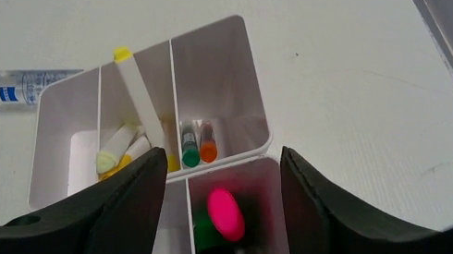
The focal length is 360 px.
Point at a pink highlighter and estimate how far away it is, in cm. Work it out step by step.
Position in the image: (226, 215)
Edges: (213, 189), (237, 240)
Size in the image = sqrt((237 - 213)^2 + (240 - 189)^2) = 56 px
Real size ≈ 3.1 cm
Depth = focal length * real size / size in the image = 360 * 3.1 / 56 = 19.9 cm
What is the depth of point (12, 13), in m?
0.382
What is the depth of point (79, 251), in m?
0.070
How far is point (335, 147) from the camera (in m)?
0.340
